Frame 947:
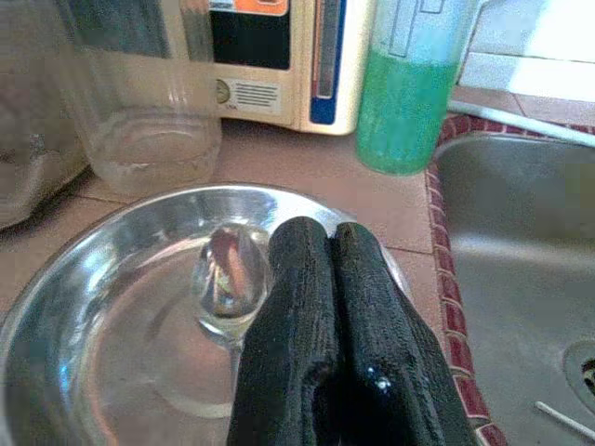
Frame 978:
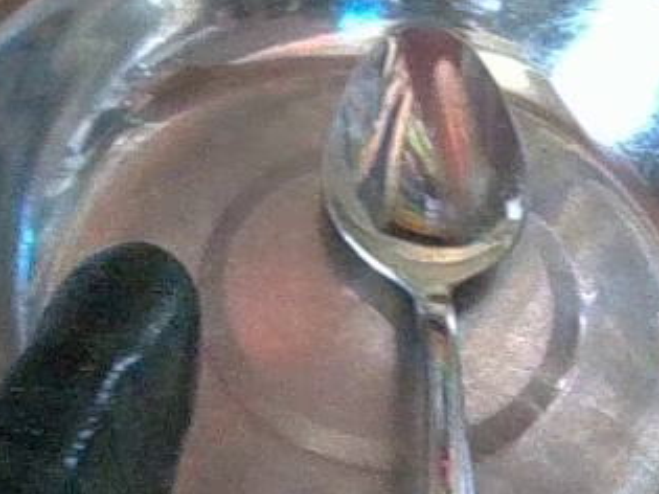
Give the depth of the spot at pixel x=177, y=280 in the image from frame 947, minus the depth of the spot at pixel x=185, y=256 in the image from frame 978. 1.5 in
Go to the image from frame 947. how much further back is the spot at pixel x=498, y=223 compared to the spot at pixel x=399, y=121 5.9 in
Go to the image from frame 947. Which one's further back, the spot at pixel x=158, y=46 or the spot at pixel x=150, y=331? the spot at pixel x=158, y=46
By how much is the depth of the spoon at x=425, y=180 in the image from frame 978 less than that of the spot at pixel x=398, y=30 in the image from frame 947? 2.4 in
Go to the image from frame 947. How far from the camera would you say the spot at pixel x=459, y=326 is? 7.7 in
